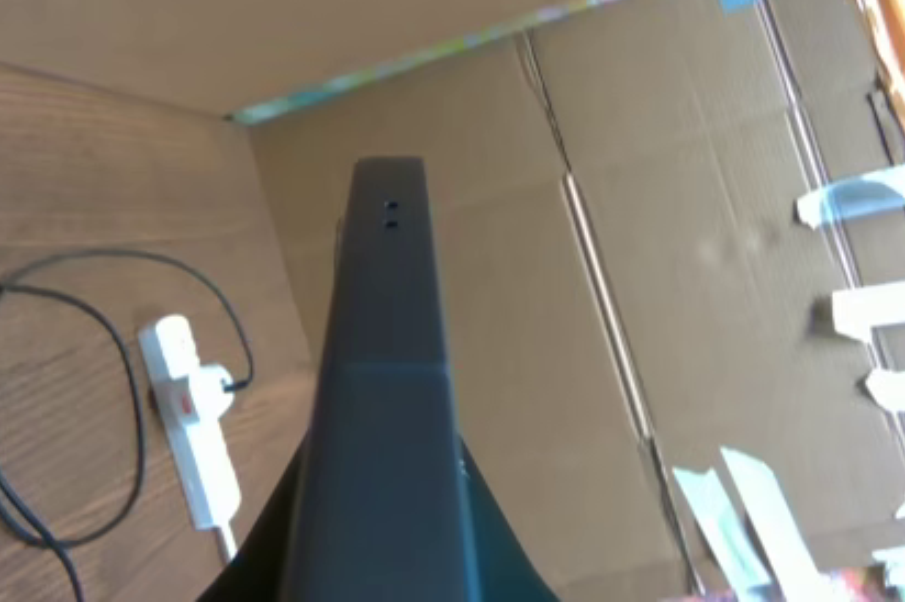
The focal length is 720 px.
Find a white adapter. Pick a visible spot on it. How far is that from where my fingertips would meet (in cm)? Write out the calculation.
Where the fingertips would meet: pixel (388, 460), depth ≈ 9.5 cm
White adapter: pixel (190, 385), depth ≈ 67.2 cm
Forward = object depth - fingertip depth = 67.2 - 9.5 = 57.7 cm
Right of the fingertips ≈ -19.2 cm
Down from the fingertips ≈ 13.4 cm
Straight-line distance = √(forward² + right² + down²) = √(57.7² + (-19.2)² + 13.4²) = 62.3 cm
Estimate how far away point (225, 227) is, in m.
0.94
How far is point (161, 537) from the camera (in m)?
0.64
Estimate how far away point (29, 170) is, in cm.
61.9
